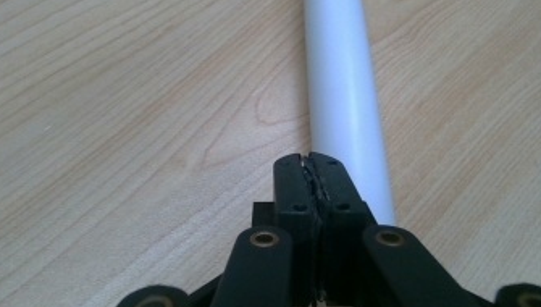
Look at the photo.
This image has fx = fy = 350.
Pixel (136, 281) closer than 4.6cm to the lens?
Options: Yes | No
No
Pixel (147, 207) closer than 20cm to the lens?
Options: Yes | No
Yes
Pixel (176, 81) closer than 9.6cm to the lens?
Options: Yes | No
No
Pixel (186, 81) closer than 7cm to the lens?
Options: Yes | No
No
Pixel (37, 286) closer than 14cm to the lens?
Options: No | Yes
Yes
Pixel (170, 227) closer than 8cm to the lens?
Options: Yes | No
No
